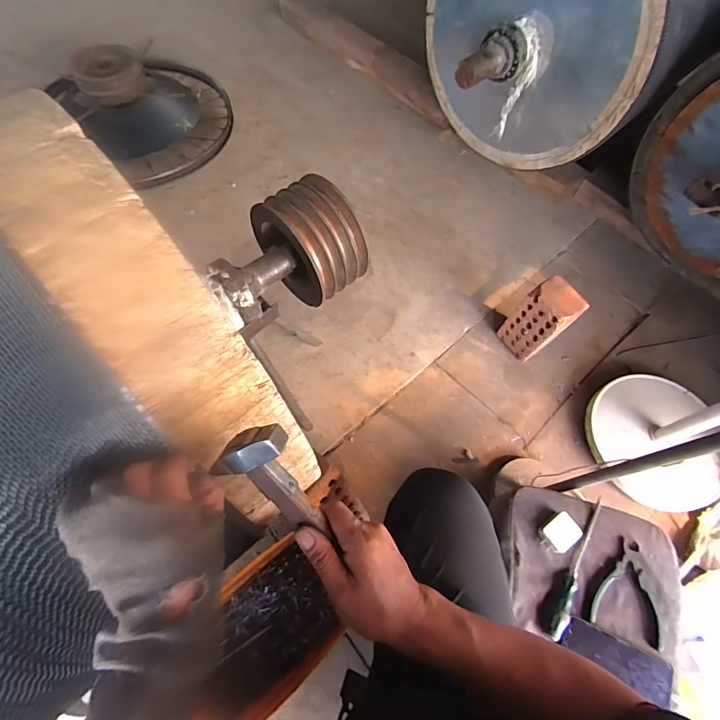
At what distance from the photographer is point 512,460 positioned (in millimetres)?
942

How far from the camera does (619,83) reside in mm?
863

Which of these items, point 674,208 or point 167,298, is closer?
point 167,298

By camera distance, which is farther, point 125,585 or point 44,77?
point 44,77

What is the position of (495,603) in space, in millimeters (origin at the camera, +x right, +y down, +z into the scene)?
(169, 303, 514)

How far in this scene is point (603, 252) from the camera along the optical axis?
114.5 cm

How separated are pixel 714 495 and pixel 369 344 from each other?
0.86 m

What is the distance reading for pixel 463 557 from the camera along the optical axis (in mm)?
536

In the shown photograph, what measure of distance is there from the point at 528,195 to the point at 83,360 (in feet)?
4.04

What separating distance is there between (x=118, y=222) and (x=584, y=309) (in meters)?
0.87

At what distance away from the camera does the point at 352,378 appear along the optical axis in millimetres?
1003

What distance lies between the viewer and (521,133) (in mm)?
1108

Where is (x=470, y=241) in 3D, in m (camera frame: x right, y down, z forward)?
(0.318, -0.341, 1.183)

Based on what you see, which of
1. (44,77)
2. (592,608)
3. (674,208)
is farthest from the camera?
(44,77)

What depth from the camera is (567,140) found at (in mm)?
1014

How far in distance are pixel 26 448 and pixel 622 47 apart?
1.17m

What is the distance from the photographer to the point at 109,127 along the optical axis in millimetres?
1164

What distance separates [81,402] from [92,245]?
0.415 feet

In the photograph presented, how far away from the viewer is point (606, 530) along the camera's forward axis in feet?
2.27

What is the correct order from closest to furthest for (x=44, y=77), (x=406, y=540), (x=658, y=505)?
(x=406, y=540)
(x=658, y=505)
(x=44, y=77)

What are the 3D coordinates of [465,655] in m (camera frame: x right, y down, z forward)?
(0.090, 0.253, 0.354)

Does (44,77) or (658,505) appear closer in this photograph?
(658,505)

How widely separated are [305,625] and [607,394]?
33.98 inches
